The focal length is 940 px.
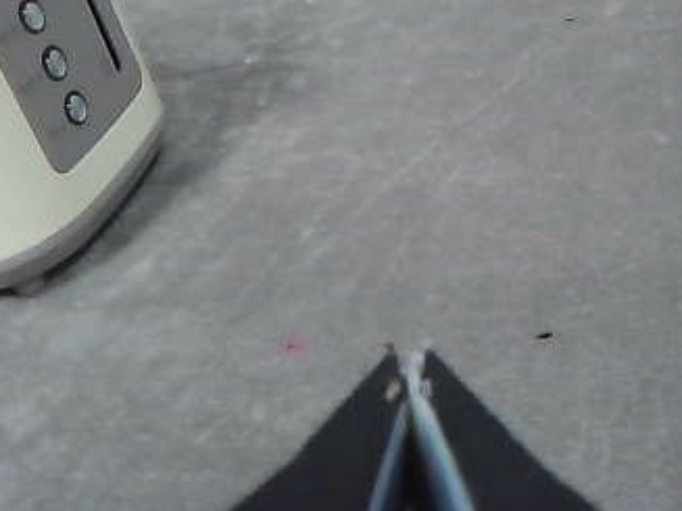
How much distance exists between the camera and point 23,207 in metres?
0.382

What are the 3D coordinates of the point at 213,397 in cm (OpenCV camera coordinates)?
(-4.3, 4.8, 32.7)

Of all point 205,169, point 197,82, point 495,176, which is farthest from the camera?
point 197,82

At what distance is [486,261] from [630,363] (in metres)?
0.075

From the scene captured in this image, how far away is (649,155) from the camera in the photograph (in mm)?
371

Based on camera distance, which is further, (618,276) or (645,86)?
(645,86)

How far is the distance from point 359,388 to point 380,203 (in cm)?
28.1

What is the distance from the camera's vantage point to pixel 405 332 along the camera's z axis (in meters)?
0.327

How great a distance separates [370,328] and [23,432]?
0.407 ft

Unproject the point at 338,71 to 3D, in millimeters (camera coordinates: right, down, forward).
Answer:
(-1, -101, 511)

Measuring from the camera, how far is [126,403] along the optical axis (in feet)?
1.106

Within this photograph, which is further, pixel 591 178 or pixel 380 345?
pixel 591 178

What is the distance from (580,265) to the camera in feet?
1.079

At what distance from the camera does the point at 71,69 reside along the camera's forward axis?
395mm

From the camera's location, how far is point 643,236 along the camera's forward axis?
332 mm

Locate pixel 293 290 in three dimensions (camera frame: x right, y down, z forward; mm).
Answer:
(-18, 13, 363)

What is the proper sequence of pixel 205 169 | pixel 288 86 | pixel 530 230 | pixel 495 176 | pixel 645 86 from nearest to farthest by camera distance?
pixel 530 230, pixel 495 176, pixel 645 86, pixel 205 169, pixel 288 86

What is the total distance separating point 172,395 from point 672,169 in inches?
8.11

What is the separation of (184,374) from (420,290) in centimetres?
8.9

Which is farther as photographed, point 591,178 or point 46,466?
point 591,178

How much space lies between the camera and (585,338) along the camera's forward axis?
300mm

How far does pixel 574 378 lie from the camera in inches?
11.37

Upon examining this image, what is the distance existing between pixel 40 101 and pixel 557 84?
0.752 ft
